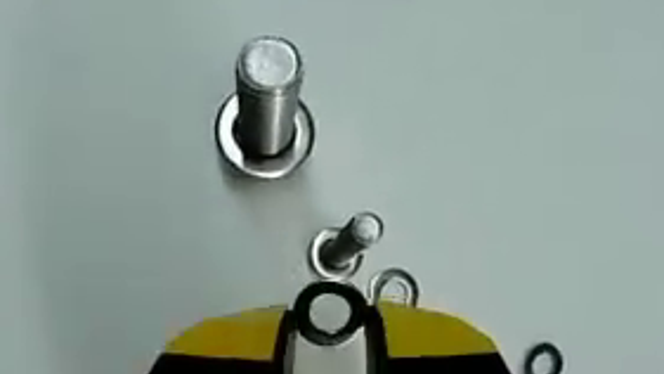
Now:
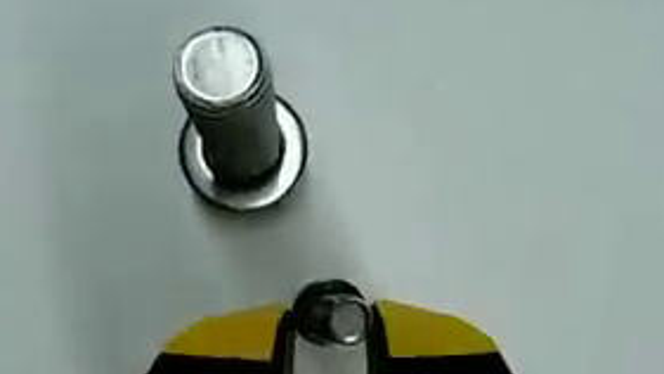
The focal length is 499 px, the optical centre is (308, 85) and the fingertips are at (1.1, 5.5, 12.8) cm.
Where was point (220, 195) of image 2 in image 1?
[246, 164]
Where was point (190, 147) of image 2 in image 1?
[224, 122]
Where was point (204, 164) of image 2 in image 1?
[233, 138]
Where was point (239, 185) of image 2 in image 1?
[262, 157]
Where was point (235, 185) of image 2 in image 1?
[258, 157]
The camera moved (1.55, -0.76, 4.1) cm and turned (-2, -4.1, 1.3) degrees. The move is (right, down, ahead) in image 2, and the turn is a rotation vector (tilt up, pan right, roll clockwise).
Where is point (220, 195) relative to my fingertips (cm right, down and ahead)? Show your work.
Match in image 1: (246, 164)
Lens distortion: small
Corrected for the turn = (246, 164) rotated by (2, 4.1, -1.3) degrees = (284, 147)
Parallax in x = 284 - 220 = 64 px
Pixels from centre = 284 - 308 = -24 px
Depth = (focal length * move right - pixels from centre * move ahead) / parallax = (499 * 1.55 - (-24) * 4.1) / 64 = (773.45 - (-98.4)) / 64 = 871.85 / 64 = 13.6 cm
Right of the camera = (x - centre x) * depth / focal length = (220 - 308) * 13.6 / 499 = -2.4 cm
Down from the camera = (y - centre y) * depth / focal length = (195 - 85) * 13.6 / 499 = 3.0 cm
Offset = (right, down, depth) - fingertips = (-2.4, 3.0, 13.6) - (1.1, 5.5, 12.8) = (-3.5, -2.5, 0.8) cm
Is that point where the fingertips would close? no
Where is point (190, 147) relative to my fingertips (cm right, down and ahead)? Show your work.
Match in image 1: (224, 122)
Lens distortion: small
Corrected for the turn = (224, 122) rotated by (2, 4.1, -1.3) degrees = (261, 106)
Parallax in x = 261 - 190 = 71 px
Pixels from centre = 261 - 308 = -47 px
Depth = (focal length * move right - pixels from centre * move ahead) / parallax = (499 * 1.55 - (-47) * 4.1) / 71 = (773.45 - (-192.7)) / 71 = 966.15 / 71 = 13.6 cm
Right of the camera = (x - centre x) * depth / focal length = (190 - 308) * 13.6 / 499 = -3.2 cm
Down from the camera = (y - centre y) * depth / focal length = (147 - 85) * 13.6 / 499 = 1.7 cm
Offset = (right, down, depth) - fingertips = (-3.2, 1.7, 13.6) - (1.1, 5.5, 12.8) = (-4.3, -3.8, 0.8) cm
Is that point where the fingertips would close? no
